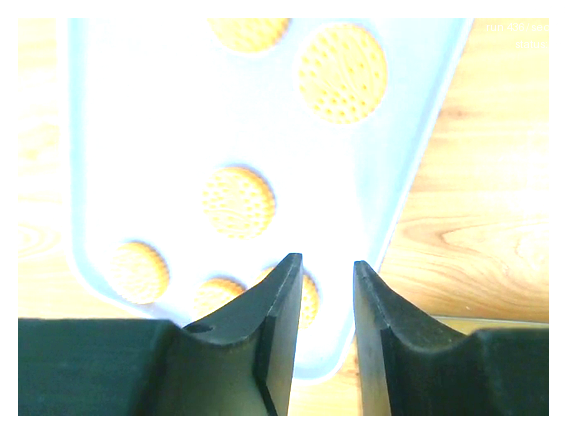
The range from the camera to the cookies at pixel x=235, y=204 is 0.223 m.
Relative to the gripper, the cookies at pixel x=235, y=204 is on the left.
